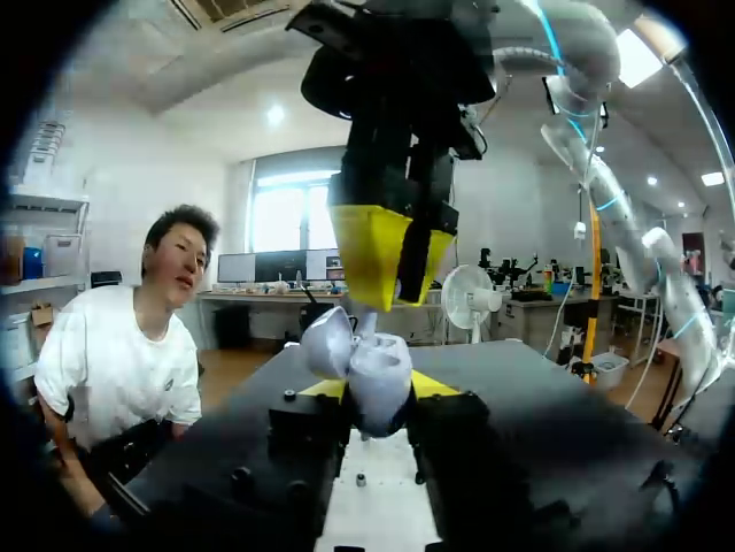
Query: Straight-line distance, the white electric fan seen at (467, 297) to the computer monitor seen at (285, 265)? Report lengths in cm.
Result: roughly 202.0 centimetres
